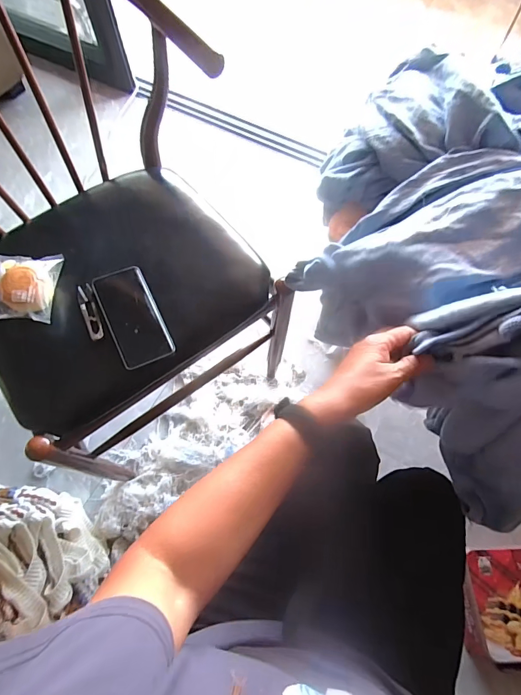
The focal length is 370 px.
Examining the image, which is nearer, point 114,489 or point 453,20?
point 114,489

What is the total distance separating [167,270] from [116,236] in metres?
0.111

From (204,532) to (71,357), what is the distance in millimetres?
386

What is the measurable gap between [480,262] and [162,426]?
0.749 metres

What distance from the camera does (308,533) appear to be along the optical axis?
20.60 inches

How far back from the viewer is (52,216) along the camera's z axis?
2.179ft

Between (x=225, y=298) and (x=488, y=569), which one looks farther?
(x=488, y=569)

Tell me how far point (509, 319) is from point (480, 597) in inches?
27.21

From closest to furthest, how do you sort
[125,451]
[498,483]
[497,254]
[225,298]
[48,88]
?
[497,254] → [498,483] → [225,298] → [125,451] → [48,88]

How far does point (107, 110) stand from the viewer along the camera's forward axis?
1281 millimetres

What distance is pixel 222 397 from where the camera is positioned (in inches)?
36.87

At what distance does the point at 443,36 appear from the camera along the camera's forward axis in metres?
1.519

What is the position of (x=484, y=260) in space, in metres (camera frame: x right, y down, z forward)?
(0.228, -0.086, 0.392)

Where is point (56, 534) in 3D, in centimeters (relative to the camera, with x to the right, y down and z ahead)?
(-41.1, 37.7, 71.6)

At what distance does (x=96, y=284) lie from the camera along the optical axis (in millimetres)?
572

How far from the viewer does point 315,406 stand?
13.42 inches

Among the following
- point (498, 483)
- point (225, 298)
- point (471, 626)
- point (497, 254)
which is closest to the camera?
point (497, 254)

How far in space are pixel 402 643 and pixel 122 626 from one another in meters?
0.421

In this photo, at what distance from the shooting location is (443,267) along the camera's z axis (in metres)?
0.401

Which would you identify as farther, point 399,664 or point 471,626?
point 471,626

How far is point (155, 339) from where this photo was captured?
546mm

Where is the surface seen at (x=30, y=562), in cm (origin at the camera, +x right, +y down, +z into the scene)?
(-44.7, 41.8, 68.5)
